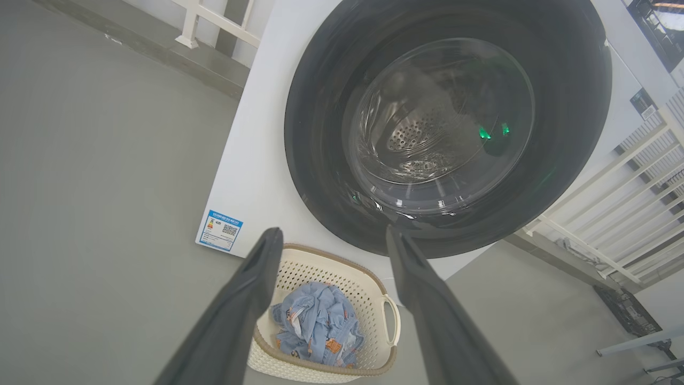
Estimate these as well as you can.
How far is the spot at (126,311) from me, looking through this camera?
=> ~17.2 inches
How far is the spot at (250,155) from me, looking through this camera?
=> ~17.4 inches
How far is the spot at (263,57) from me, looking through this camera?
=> ~14.1 inches
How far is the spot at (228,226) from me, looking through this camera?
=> ~21.3 inches
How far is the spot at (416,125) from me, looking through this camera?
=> ~18.5 inches
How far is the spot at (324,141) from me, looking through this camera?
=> ~16.0 inches
